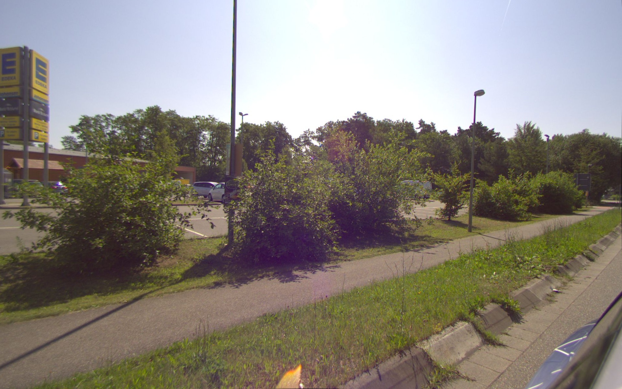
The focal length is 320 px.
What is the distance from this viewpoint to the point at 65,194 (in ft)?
22.2

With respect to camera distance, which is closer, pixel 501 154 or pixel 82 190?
pixel 82 190

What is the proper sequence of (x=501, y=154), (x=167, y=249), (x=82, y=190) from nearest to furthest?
(x=82, y=190) < (x=167, y=249) < (x=501, y=154)

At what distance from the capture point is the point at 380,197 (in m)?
12.7

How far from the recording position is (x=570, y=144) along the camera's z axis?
6554 centimetres

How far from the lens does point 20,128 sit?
17.7 m

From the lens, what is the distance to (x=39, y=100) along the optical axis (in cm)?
1744

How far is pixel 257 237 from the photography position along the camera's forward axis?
8.21 meters

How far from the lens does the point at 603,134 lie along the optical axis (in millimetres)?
66578

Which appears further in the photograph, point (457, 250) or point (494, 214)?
point (494, 214)

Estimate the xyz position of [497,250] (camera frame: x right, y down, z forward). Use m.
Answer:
(5.12, 1.54, 8.64)

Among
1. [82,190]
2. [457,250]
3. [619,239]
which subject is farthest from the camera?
[619,239]

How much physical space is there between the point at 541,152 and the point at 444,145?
1811 cm

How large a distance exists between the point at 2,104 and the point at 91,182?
16.1 meters

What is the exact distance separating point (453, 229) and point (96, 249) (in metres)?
14.0

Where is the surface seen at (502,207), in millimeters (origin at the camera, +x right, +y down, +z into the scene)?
(13481, 1135, 22131)

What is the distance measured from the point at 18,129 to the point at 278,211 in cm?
1679

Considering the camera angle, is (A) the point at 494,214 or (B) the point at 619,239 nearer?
(B) the point at 619,239

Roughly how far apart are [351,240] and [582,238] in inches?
274

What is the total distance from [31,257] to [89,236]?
69.6 inches

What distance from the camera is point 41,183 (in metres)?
7.03

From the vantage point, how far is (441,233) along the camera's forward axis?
13901mm

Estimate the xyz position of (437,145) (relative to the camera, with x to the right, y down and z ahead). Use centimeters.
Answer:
(2753, -922, 6794)
